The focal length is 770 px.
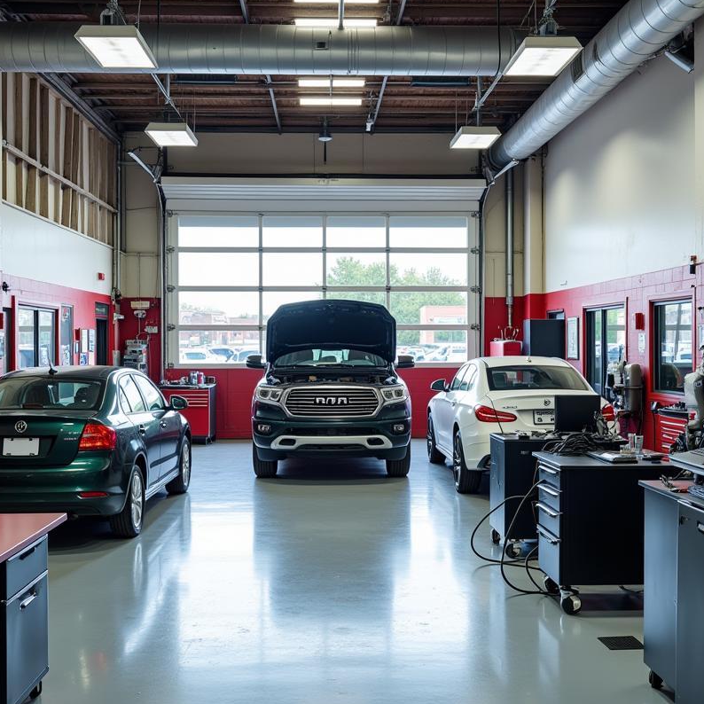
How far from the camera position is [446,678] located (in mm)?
3642

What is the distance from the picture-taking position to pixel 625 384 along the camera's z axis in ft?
33.8

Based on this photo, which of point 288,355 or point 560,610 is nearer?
point 560,610

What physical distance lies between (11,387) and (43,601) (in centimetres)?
329

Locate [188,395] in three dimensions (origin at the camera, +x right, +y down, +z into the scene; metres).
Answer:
(-2.91, 0.78, 13.68)

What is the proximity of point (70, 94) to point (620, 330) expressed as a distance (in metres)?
9.37

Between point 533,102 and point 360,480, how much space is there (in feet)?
24.7

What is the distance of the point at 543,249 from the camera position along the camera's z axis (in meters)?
15.0

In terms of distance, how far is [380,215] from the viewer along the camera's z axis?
15.5 m

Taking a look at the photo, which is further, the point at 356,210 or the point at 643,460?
the point at 356,210

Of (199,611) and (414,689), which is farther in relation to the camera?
(199,611)

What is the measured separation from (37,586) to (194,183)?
40.8ft

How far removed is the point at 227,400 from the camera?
49.1 ft

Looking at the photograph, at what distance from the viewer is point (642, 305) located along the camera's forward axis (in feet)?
34.1

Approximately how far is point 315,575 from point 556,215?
10.4 meters

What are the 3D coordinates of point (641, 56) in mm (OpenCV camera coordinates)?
(3174, -3242, 8676)

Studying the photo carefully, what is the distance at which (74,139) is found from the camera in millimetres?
12998

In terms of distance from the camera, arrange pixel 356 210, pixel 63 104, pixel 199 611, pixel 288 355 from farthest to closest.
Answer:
pixel 356 210 → pixel 63 104 → pixel 288 355 → pixel 199 611

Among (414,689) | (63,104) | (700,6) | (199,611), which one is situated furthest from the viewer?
(63,104)

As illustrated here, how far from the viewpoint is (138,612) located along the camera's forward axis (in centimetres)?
459

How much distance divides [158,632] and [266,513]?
325 cm

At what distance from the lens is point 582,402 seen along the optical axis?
5.42 metres

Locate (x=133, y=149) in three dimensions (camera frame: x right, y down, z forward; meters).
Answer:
(-4.36, -4.03, 15.46)
